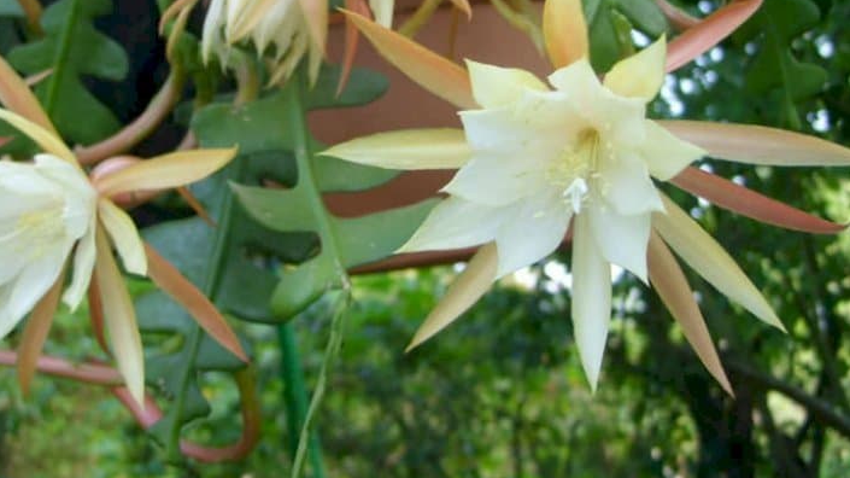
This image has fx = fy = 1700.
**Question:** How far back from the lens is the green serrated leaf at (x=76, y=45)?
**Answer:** about 77.0 centimetres

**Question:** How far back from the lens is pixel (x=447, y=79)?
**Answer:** about 53.5 centimetres

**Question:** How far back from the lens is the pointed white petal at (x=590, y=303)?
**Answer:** about 53.1 centimetres

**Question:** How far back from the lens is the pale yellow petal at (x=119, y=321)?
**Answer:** about 61.4 centimetres

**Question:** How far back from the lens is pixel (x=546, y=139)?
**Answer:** about 52.5 centimetres

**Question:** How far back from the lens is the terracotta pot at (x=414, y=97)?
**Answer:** about 80.7 centimetres

